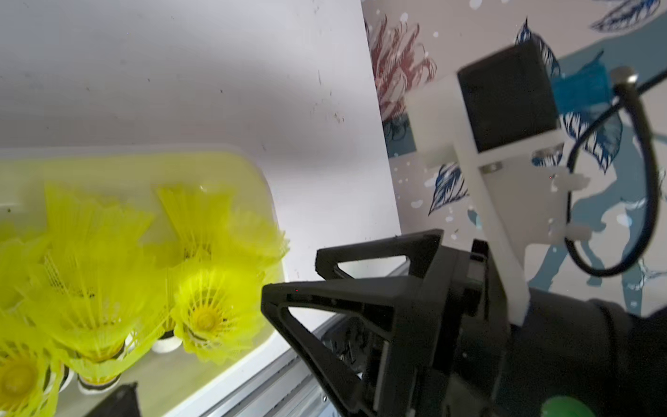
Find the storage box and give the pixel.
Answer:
(93, 154)

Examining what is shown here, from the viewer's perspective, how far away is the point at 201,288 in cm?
22.5

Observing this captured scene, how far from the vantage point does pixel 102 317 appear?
0.170 metres

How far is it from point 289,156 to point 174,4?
19.4 centimetres

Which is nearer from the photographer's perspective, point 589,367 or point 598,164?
point 589,367

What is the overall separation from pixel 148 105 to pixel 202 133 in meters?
0.054

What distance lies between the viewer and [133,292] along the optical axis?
0.187m

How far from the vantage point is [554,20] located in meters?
0.603

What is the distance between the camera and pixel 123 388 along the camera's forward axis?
0.081 metres

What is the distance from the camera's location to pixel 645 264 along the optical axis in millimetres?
577

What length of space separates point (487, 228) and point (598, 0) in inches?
26.14

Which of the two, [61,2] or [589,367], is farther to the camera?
[61,2]

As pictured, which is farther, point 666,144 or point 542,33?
point 542,33

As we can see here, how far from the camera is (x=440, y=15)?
69.4 cm

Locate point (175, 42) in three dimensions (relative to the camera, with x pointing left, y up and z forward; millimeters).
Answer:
(154, 150, 295)

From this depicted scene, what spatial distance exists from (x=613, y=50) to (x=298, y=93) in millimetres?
516

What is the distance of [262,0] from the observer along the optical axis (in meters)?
0.415

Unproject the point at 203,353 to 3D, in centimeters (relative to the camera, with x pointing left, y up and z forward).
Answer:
(9.3, -9.7, 21.5)
